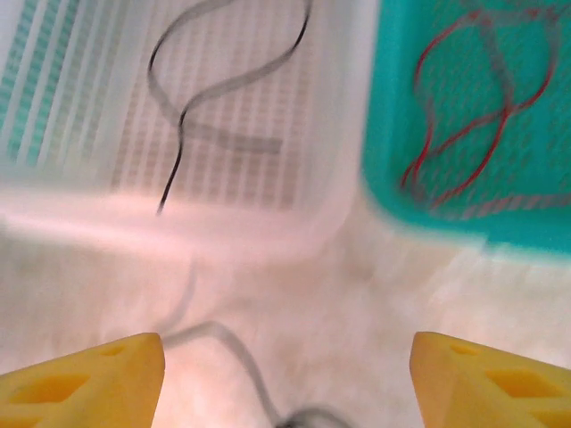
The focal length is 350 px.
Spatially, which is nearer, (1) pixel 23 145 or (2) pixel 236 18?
(1) pixel 23 145

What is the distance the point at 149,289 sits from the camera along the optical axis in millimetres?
297

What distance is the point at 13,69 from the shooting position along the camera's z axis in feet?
0.835

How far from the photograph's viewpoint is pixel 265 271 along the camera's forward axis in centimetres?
28.4

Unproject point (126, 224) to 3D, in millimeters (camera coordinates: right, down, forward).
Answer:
(-89, 4, 196)

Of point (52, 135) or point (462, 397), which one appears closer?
point (462, 397)

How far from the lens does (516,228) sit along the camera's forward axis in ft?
0.531

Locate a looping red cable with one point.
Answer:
[508,111]

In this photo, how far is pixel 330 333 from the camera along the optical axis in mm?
267

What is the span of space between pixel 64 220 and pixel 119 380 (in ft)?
0.542

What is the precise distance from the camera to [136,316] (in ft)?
0.967

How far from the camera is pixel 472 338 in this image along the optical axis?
25.0cm

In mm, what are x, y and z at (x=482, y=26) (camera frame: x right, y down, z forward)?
(164, -160, 290)

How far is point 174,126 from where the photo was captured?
12.42 inches

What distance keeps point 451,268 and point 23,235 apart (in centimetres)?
37.8

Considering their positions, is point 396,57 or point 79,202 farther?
point 79,202

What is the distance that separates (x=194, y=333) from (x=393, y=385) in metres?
0.158

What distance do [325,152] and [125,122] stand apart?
7.40 inches
